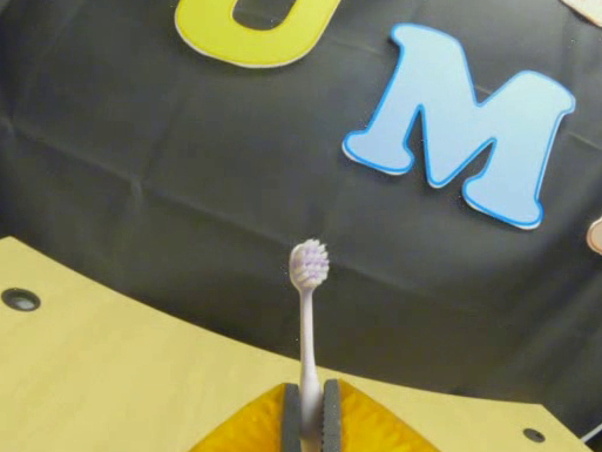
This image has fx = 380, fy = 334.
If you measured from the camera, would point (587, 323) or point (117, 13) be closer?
Point (117, 13).
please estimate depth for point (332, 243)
61.5 cm.
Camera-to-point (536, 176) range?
60.4 cm.
